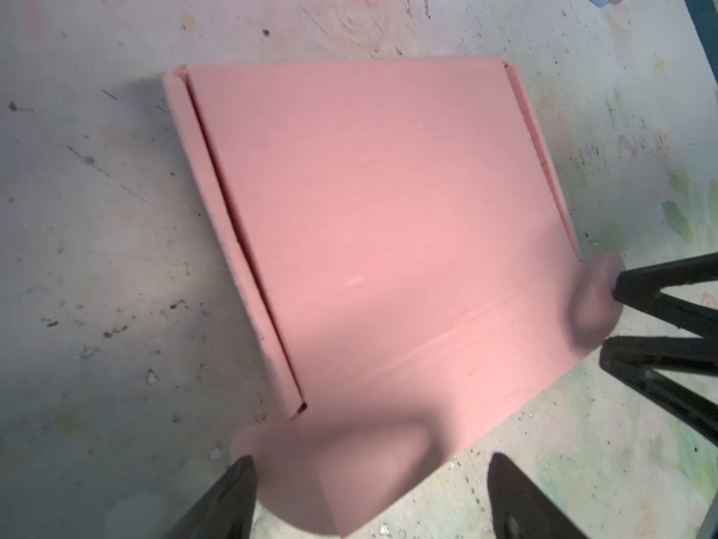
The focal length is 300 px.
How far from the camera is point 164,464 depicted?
10.9 cm

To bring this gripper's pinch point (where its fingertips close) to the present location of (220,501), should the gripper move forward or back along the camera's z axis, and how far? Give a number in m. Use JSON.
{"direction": "back", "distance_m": 0.018}

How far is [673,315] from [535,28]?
0.217 meters

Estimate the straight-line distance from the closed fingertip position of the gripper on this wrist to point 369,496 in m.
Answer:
0.009

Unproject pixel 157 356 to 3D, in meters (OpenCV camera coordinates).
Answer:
(-0.076, 0.031, 0.115)

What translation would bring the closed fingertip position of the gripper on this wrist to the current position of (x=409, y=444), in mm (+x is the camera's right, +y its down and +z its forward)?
(15, -3, 8)

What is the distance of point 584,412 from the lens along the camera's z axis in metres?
0.188

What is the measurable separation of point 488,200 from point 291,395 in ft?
0.357

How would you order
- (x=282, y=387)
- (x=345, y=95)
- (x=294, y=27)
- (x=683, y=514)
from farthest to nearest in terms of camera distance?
(x=683, y=514)
(x=294, y=27)
(x=345, y=95)
(x=282, y=387)

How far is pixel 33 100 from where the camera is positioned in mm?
120

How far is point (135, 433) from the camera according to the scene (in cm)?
10.8

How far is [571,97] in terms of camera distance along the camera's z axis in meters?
0.243

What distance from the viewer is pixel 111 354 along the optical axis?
0.111 metres

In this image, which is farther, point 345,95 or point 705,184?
point 705,184

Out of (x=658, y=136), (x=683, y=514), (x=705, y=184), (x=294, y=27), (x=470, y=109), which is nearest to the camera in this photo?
(x=470, y=109)

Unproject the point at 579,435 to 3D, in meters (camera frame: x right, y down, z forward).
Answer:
(0.143, 0.101, 0.183)

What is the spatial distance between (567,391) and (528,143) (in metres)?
0.146

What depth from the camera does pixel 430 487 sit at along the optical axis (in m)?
0.141

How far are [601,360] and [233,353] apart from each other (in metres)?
0.155

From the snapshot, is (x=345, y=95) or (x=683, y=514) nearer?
(x=345, y=95)

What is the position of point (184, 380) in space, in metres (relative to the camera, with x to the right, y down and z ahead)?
(-0.067, 0.040, 0.116)

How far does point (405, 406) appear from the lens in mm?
99

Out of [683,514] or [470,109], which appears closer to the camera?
[470,109]

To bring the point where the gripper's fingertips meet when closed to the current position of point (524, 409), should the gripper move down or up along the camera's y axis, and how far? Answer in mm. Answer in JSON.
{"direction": "down", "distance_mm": 20}

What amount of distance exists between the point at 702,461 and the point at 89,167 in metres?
0.437

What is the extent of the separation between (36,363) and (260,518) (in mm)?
95

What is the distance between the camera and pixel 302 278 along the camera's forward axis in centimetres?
9.6
